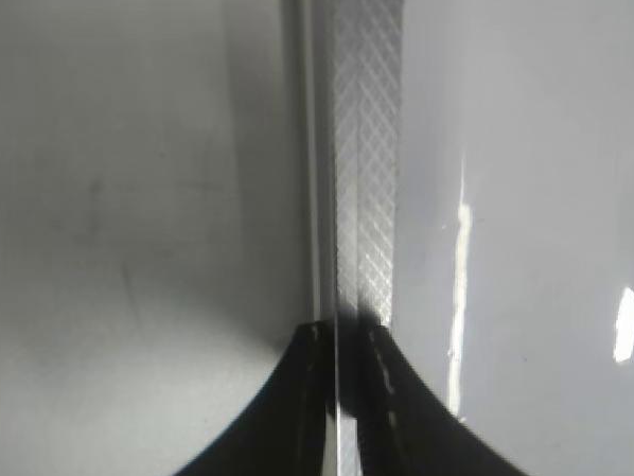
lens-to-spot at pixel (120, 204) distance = 109 mm.
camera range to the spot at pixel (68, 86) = 99 mm.
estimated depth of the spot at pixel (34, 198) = 104 mm.
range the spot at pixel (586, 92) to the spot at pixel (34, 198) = 124 mm.
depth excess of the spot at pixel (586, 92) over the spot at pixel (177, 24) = 23 mm.
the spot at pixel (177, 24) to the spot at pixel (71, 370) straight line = 78 mm.
